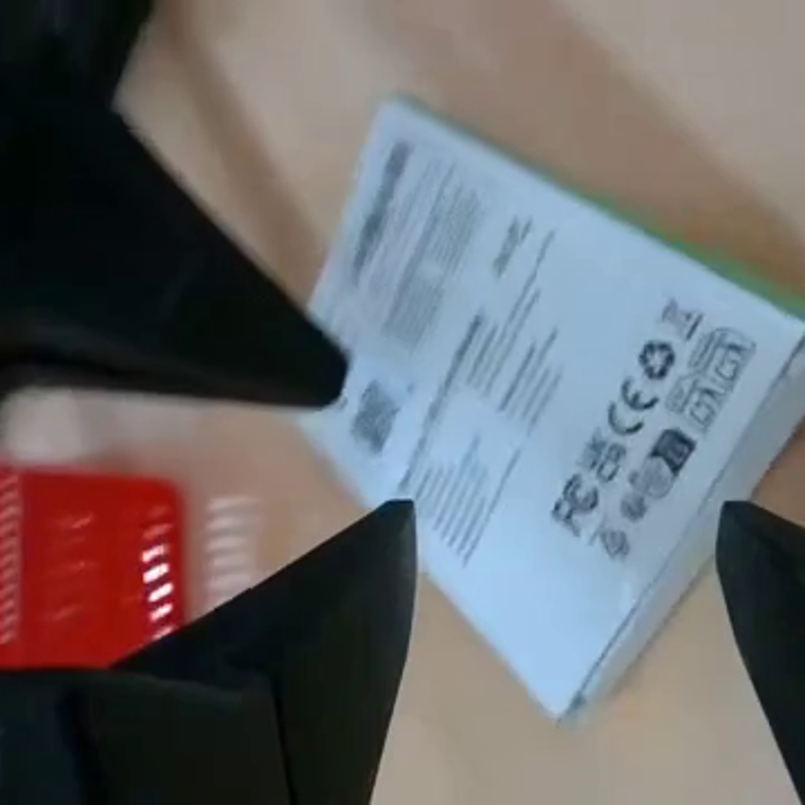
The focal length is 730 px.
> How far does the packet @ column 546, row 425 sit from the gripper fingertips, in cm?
4.6 cm
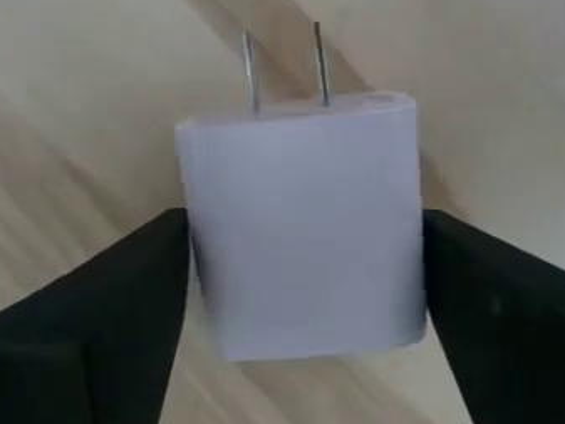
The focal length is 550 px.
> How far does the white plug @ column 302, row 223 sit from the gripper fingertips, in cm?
2.1 cm
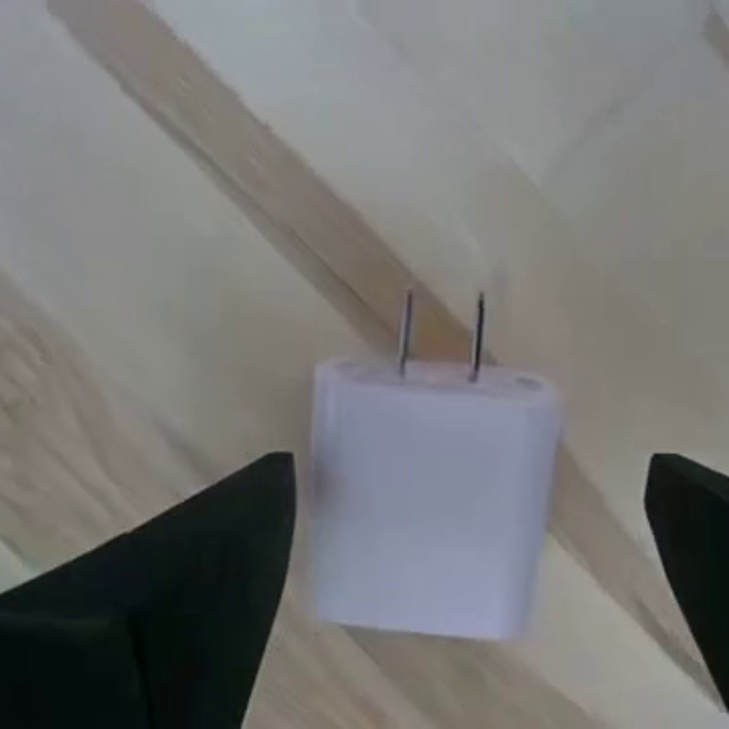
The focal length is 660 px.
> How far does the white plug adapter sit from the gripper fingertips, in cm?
1.1 cm
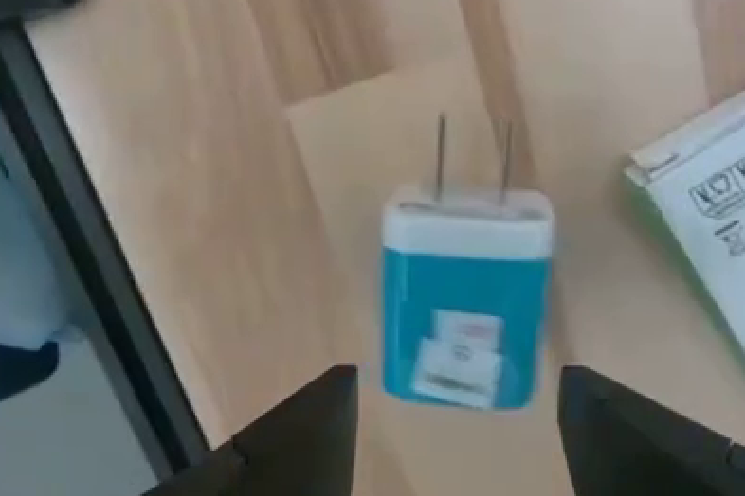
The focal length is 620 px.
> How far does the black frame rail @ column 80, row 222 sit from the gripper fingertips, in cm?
10.4 cm
